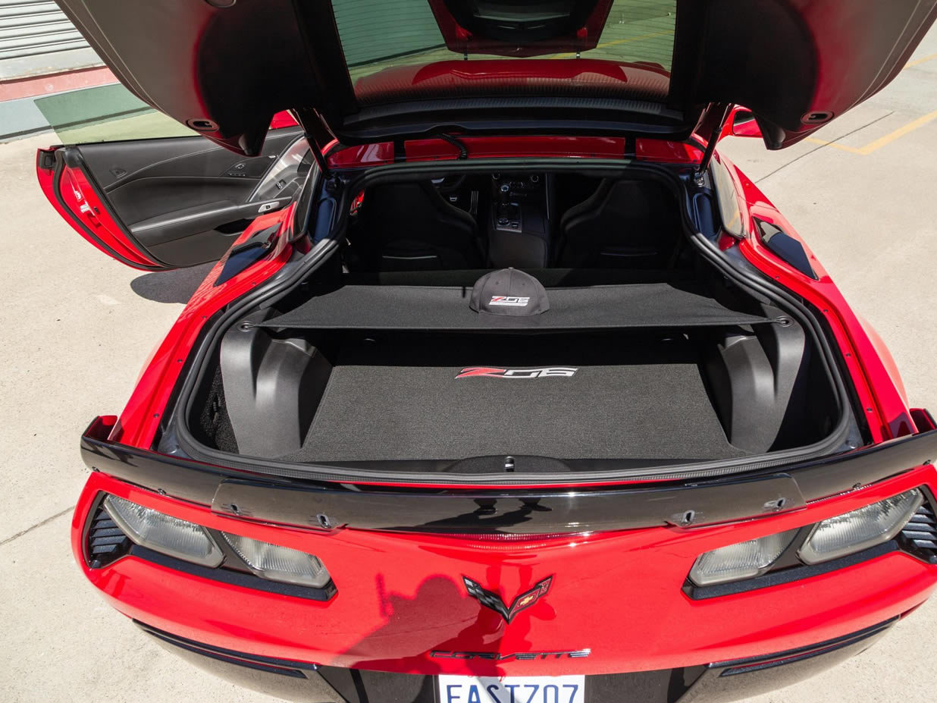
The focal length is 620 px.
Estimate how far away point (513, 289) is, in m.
1.889
